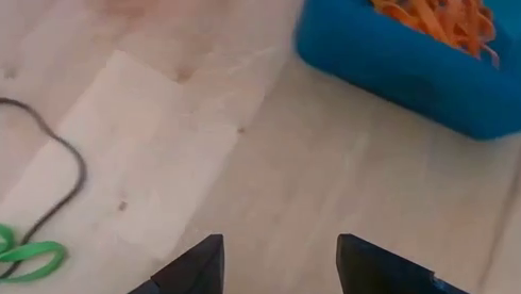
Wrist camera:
up/down in my cam frame to face the cut-off blue basket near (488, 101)
Use a full sentence.
From the wrist cam's viewpoint, getting the tool on the cut-off blue basket means going up.
Along the gripper's forward direction, how far do the fingertips have left to the cut-off blue basket? Use a full sentence.
Counting only the direction the gripper points, the cut-off blue basket is ahead of the jaw tips by 11.5 cm.
Tell me the sideways offset of the cut-off blue basket relative to the end effector. Use a full sentence.
Centering the tool tip on the cut-off blue basket calls for a sideways translation of 13.2 cm right.
